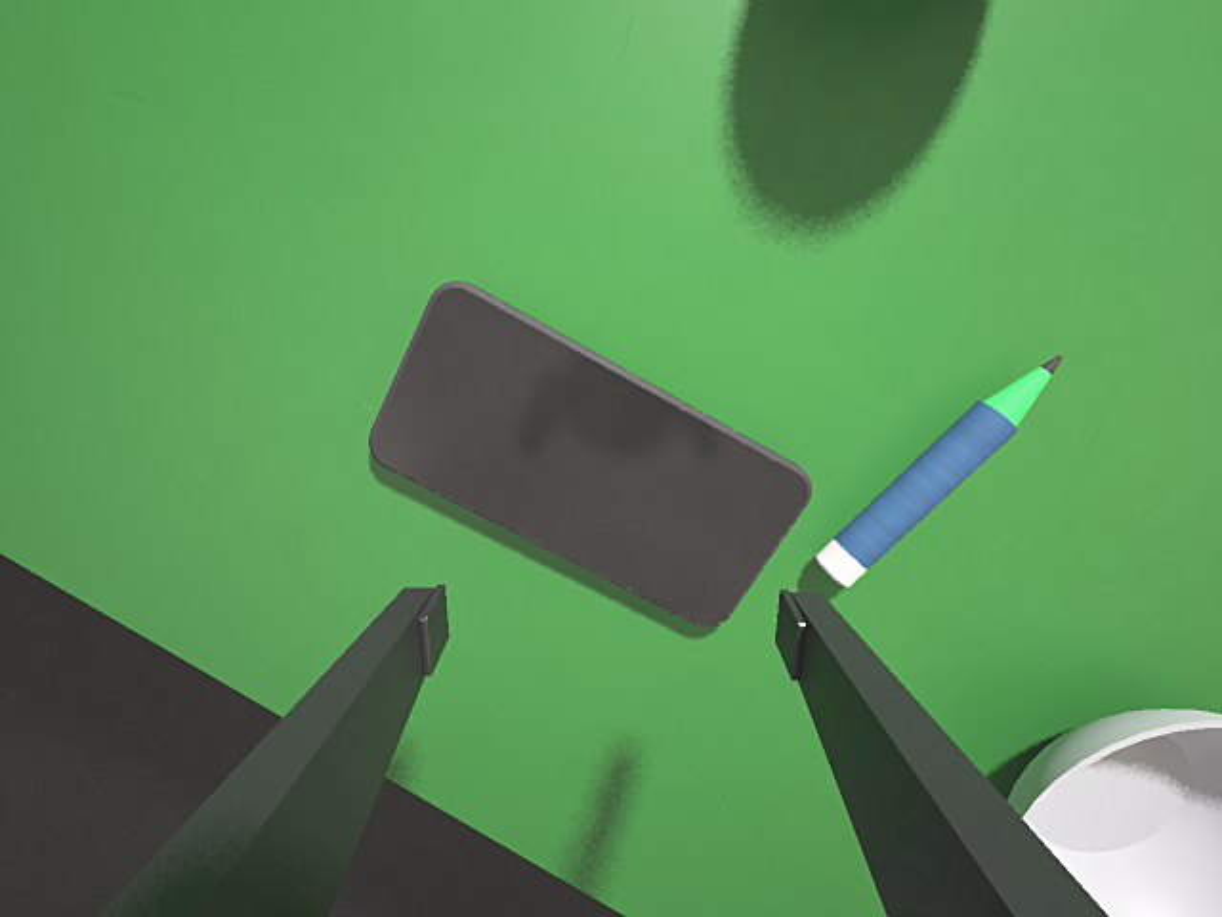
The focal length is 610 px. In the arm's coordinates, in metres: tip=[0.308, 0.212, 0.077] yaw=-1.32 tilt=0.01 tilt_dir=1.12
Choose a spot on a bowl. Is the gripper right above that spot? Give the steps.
Bowl: pixel (1135, 810)
Where the gripper would land: (615, 499)
Offset right in the image ≈ 0.213 m
Offset up in the image ≈ -0.132 m
Image right, in the arm's axes = (cos(yaw), sin(yaw)) = (cos(-1.32), sin(-1.32)) = (0.248, -0.969)
Image up, in the arm's axes = (-sin(yaw), cos(yaw)) = (0.969, 0.248)
Move = offset right * image right + offset up * image up = 0.213 * (0.248, -0.969) + (-0.132) * (0.969, 0.248) = (-0.075, -0.239) m
New position = tip + move = (0.308, 0.212) + (-0.075, -0.239) = (0.233, -0.027) m
Distance to move = sqrt((-0.075)^2 + (-0.239)^2) = 0.250 m
Lined up (within 0.02 m)? 0.250 >= 0.02, so no
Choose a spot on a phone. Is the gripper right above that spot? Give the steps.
Phone: pixel (585, 457)
Where the gripper would land: (615, 499)
Offset right in the image ≈ -0.011 m
Offset up in the image ≈ 0.015 m
Image right, in the arm's axes = (cos(yaw), sin(yaw)) = (cos(-1.32), sin(-1.32)) = (0.248, -0.969)
Image up, in the arm's axes = (-sin(yaw), cos(yaw)) = (0.969, 0.248)
Move = offset right * image right + offset up * image up = -0.011 * (0.248, -0.969) + 0.015 * (0.969, 0.248) = (0.012, 0.014) m
New position = tip + move = (0.308, 0.212) + (0.012, 0.014) = (0.320, 0.226) m
Distance to move = sqrt(0.012^2 + 0.014^2) = 0.018 m
Lined up (within 0.02 m)? 0.018 < 0.02, so yes
